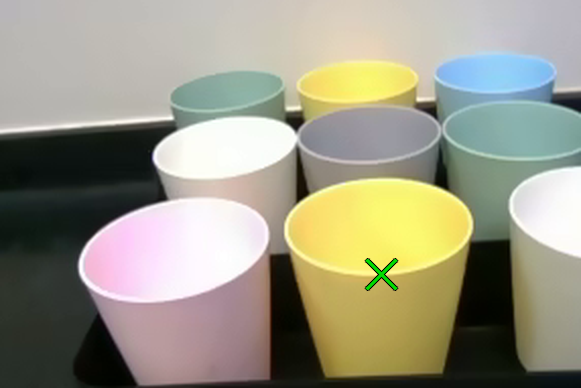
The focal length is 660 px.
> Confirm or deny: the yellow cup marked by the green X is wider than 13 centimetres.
no
